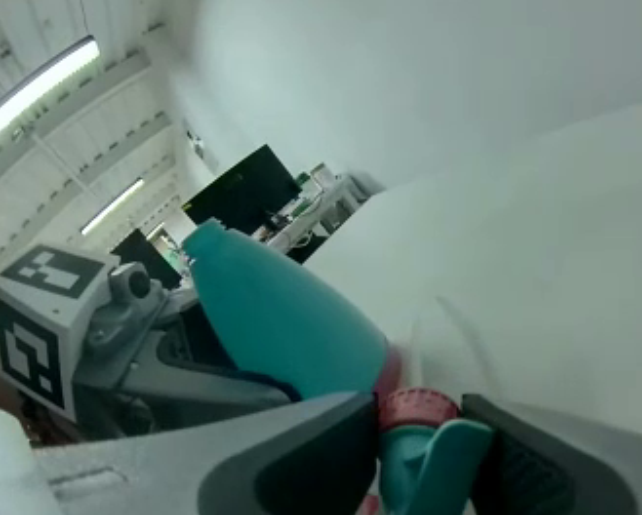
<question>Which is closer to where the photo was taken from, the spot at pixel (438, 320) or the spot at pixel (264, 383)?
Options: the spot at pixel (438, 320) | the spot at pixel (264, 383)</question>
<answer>the spot at pixel (264, 383)</answer>
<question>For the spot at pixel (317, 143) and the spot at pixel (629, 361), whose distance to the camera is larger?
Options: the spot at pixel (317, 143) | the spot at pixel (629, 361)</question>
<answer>the spot at pixel (317, 143)</answer>
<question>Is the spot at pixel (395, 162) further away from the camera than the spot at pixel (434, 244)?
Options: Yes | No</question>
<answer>Yes</answer>
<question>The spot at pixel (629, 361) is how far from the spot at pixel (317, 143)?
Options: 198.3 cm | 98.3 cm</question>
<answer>198.3 cm</answer>
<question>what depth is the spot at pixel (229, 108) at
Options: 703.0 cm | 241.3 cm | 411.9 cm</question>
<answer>241.3 cm</answer>
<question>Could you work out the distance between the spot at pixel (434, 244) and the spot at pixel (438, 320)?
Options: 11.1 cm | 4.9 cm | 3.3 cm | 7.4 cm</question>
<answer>11.1 cm</answer>
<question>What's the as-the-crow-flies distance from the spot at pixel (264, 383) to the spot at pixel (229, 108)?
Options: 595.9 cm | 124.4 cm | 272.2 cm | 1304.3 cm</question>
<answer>272.2 cm</answer>
